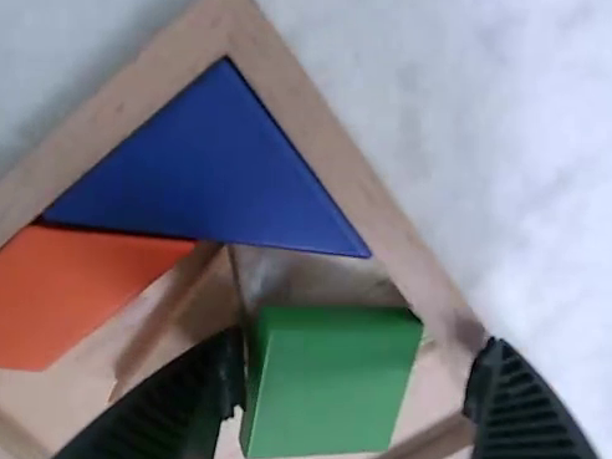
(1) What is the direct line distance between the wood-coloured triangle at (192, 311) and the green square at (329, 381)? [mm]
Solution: The segment joining the wood-coloured triangle at (192, 311) and the green square at (329, 381) has a length of 35 mm.
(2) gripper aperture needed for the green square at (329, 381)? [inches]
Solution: The green square at (329, 381) measures 1.4 in across.
